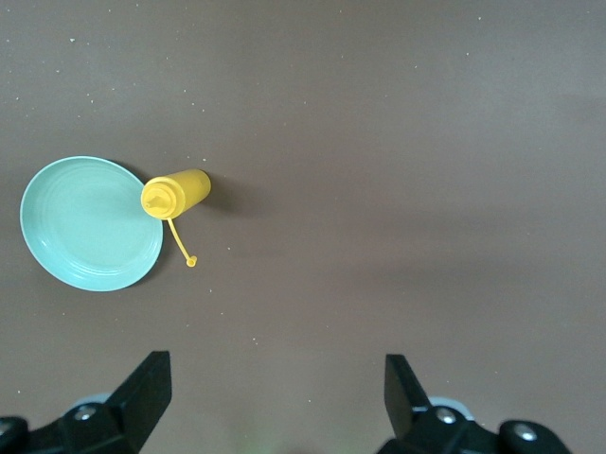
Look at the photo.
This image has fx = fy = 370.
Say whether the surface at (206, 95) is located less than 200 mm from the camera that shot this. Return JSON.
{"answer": false}
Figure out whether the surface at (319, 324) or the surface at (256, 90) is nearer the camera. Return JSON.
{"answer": "surface at (256, 90)"}
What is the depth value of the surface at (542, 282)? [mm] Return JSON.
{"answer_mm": 587}
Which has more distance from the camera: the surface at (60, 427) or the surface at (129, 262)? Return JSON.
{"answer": "surface at (129, 262)"}
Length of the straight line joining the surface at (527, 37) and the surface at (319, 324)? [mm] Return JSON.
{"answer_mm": 513}
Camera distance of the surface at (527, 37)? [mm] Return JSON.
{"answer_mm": 497}
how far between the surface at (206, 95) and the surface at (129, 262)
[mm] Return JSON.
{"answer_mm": 272}
